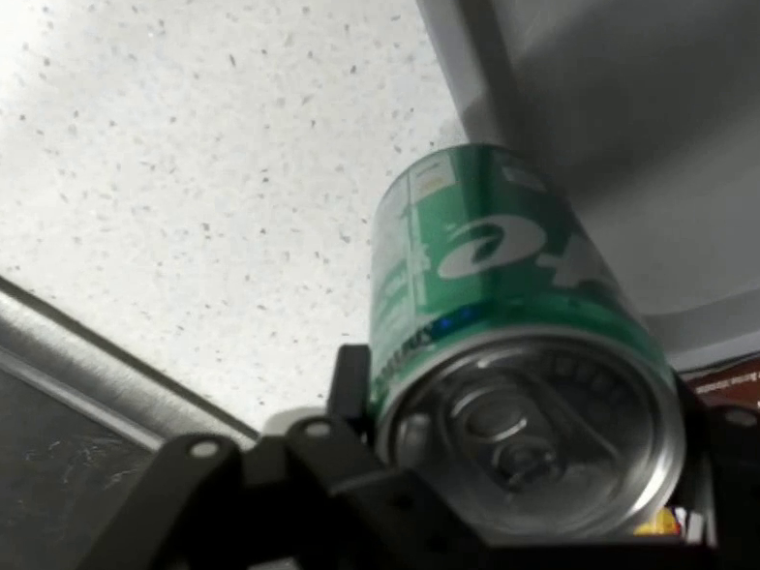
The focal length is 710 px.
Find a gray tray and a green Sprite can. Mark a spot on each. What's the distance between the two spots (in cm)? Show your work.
Gray tray: pixel (735, 98), depth ≈ 23.4 cm
Green Sprite can: pixel (524, 407), depth ≈ 13.0 cm
Gap in the image plane ≈ 12.8 cm
Depth gap = 23.4 - 13.0 = 10.4 cm
Straight-line distance = √(gap in the image plane² + depth gap²) = √(12.8² + 10.4²) = 16.5 cm
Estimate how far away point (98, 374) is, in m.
0.314
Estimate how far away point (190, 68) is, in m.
0.233
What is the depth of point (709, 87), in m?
0.232
